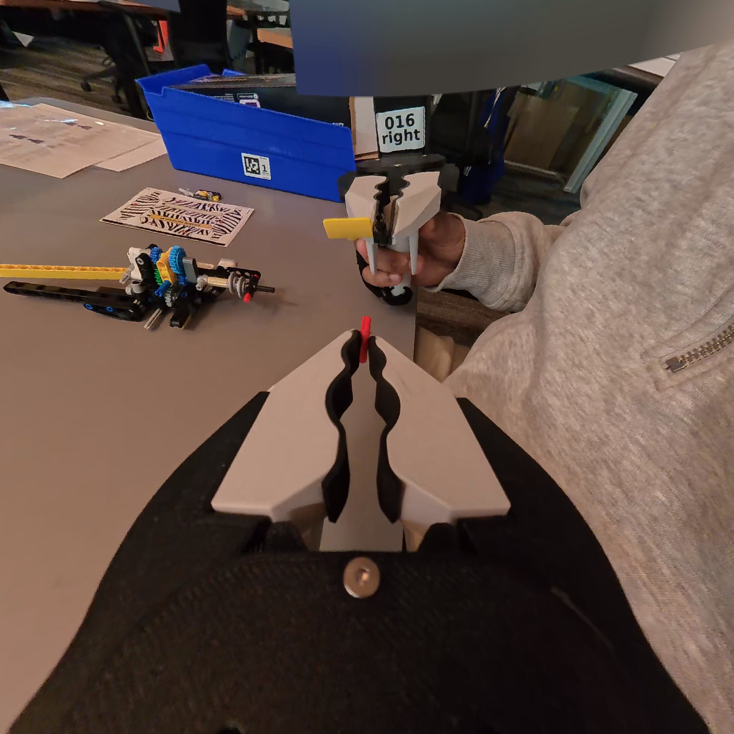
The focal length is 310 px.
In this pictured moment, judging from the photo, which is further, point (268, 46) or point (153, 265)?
point (268, 46)

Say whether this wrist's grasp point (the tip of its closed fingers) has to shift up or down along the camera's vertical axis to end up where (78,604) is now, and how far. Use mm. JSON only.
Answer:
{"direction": "down", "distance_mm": 130}

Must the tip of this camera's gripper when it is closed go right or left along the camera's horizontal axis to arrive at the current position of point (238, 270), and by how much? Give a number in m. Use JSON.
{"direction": "left", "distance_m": 0.116}

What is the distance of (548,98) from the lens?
10.980 ft

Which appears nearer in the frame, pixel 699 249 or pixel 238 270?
pixel 699 249

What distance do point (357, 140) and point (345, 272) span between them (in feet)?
0.81

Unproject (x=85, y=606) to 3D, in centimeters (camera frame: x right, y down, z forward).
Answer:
(-13.7, 11.6, 15.0)

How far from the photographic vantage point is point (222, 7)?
1.79 meters

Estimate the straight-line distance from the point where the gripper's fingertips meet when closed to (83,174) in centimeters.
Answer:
53.2

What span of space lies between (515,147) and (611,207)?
4.51m

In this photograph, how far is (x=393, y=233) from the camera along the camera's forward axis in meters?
0.17

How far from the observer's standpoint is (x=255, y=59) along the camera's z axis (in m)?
2.89

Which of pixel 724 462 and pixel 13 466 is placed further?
pixel 13 466

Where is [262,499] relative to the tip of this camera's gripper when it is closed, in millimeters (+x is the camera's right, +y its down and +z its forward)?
(-22, 43, -87)

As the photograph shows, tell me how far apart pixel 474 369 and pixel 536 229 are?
191mm

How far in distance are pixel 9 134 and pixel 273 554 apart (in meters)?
0.76

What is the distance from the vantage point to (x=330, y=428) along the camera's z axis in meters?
0.08

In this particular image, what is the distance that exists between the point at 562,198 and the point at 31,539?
13.644 feet

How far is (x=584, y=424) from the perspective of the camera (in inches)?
6.56

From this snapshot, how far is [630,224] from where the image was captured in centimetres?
17.7

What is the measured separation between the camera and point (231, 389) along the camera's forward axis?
24.2 centimetres

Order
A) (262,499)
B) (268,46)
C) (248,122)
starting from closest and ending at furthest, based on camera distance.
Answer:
(262,499) → (248,122) → (268,46)

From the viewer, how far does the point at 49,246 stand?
314 millimetres

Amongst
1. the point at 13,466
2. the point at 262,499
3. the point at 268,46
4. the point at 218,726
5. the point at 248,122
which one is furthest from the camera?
the point at 268,46

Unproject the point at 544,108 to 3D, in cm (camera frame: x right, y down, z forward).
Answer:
(195.0, -284.0, 338.2)

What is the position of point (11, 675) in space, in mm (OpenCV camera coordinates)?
(-152, 132, 132)

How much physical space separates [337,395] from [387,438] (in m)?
0.03
